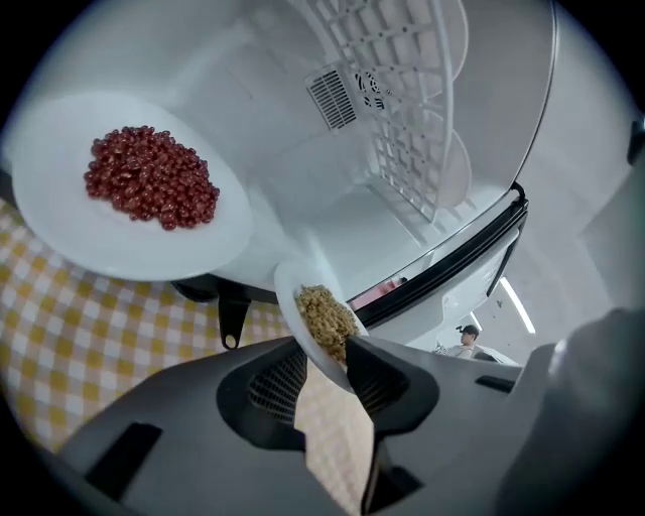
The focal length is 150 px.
Can you tell if the surface at 317,164 is more than 500 millimeters away from the camera? no
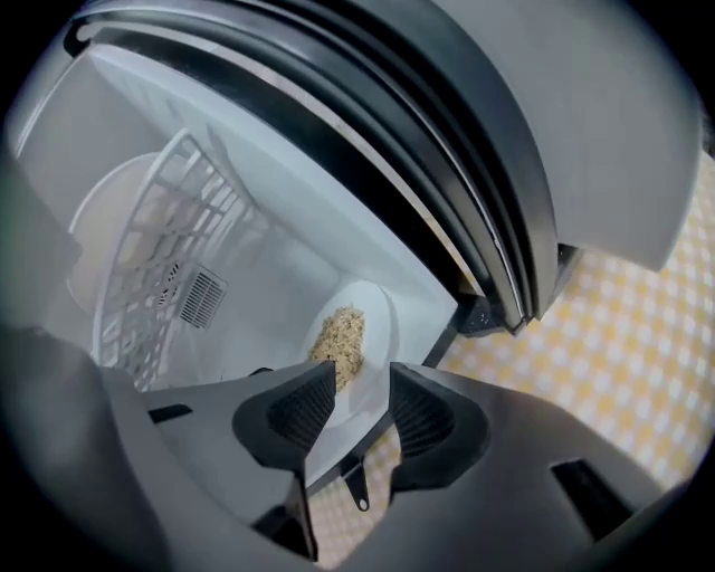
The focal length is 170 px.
Can you tell if the surface at 375,426 is more than 70 millimeters away from the camera? yes
